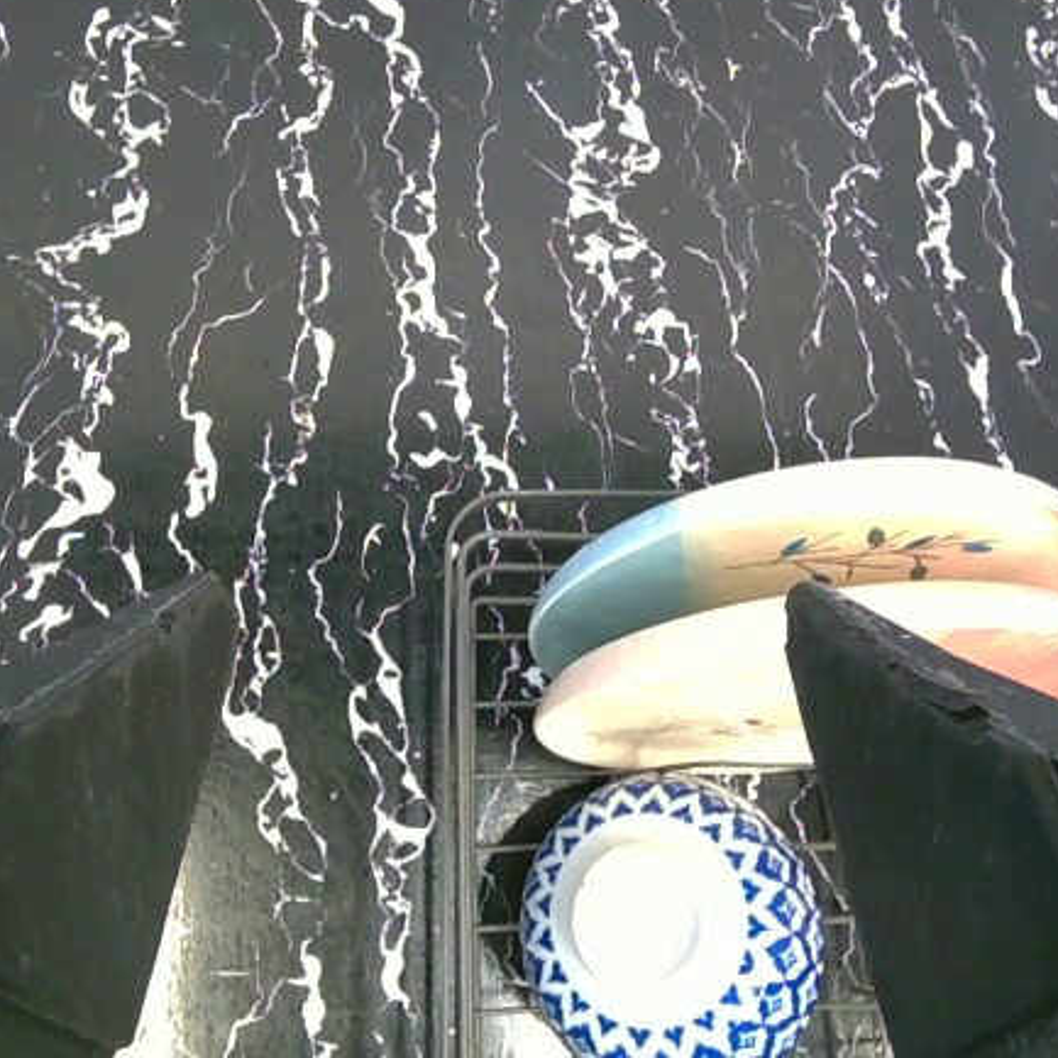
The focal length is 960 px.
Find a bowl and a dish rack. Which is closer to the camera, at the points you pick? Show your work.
Bowl: at (673, 917), depth: about 31.7 cm
Dish rack: at (509, 790), depth: about 42.2 cm
Compare the depths: 31.7 < 42.2
Closer: bowl
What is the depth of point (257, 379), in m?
0.469
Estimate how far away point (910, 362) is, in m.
0.540
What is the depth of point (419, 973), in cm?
39.1
